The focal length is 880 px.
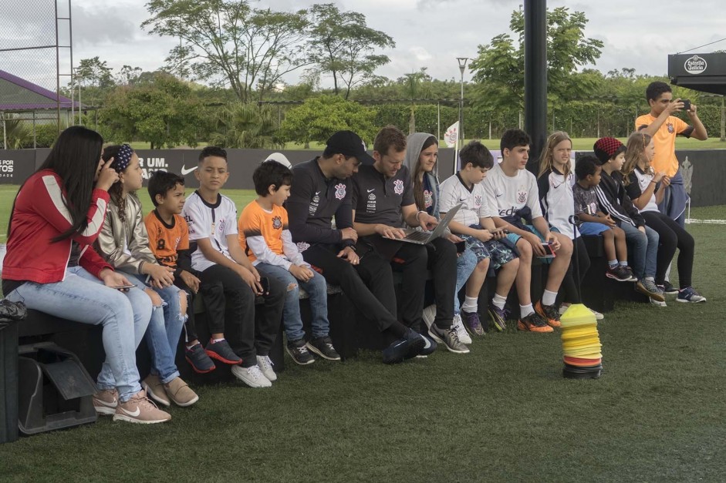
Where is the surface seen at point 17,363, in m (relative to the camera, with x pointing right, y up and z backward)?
(-1.46, -0.52, -3.73)

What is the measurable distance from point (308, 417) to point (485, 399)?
0.89m

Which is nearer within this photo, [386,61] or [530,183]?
[530,183]

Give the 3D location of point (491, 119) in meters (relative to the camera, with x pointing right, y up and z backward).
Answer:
(4.35, 4.16, -29.89)

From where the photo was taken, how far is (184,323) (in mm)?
4453

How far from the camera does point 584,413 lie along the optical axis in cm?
405

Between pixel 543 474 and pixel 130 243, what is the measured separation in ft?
7.55

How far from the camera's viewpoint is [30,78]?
14.4m

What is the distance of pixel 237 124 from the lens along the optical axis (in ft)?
107

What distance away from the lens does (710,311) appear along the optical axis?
6496 millimetres

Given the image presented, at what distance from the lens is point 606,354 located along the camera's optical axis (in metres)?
5.24

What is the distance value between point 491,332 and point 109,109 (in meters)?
29.0

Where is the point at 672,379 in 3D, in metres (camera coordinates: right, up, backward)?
(1.62, -0.73, -4.62)

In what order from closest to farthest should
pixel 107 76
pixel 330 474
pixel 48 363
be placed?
1. pixel 330 474
2. pixel 48 363
3. pixel 107 76

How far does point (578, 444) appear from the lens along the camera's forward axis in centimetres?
359

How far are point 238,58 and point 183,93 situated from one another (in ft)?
51.4

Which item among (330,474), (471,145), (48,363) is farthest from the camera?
(471,145)

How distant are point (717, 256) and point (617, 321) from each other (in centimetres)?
354

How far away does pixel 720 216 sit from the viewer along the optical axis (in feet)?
45.3

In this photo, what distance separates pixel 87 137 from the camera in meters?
3.95

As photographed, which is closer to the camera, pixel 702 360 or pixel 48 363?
pixel 48 363

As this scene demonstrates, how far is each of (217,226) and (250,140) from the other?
28113 mm
